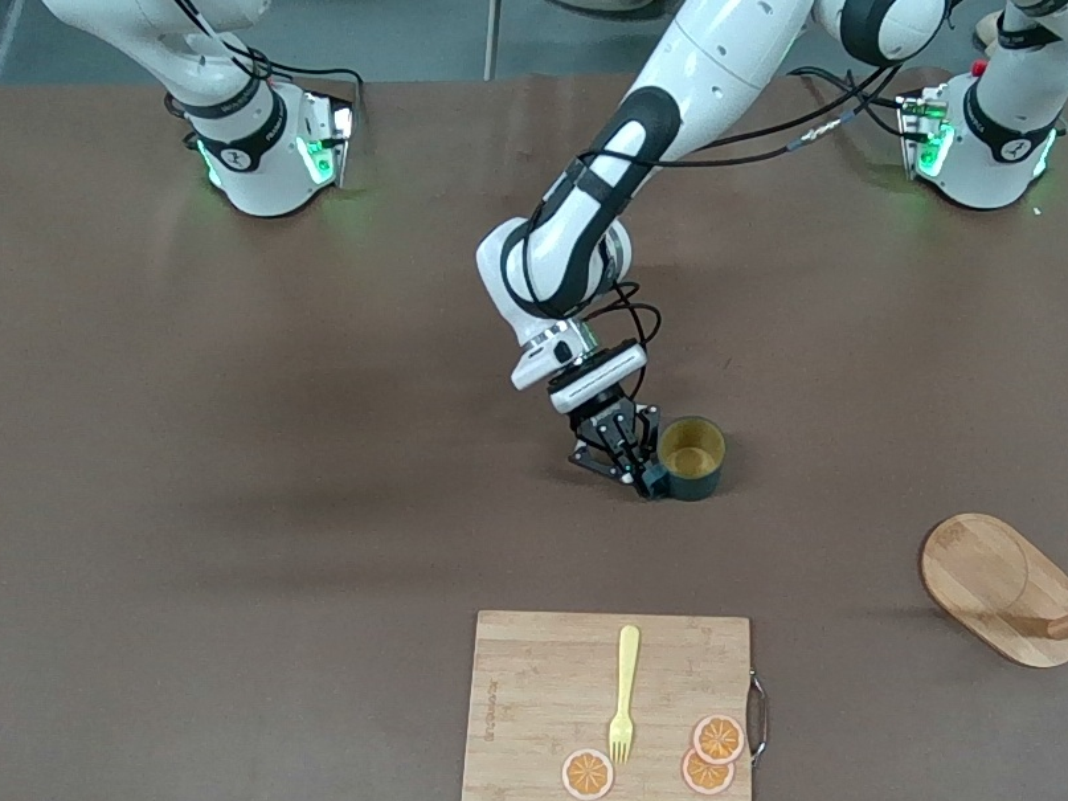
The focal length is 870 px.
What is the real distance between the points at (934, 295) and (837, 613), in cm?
48.5
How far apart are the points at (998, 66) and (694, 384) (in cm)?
54.7
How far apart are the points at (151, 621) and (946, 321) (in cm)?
111.3
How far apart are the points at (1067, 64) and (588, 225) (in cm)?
65.1
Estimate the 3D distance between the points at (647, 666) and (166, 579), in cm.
61.7
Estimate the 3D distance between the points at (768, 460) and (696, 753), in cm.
38.5
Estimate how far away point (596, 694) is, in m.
1.02
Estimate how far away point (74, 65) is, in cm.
247.1
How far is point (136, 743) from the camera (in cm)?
103.0
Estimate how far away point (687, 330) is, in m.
1.22
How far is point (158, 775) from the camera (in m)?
1.02
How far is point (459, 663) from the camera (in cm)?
105.7
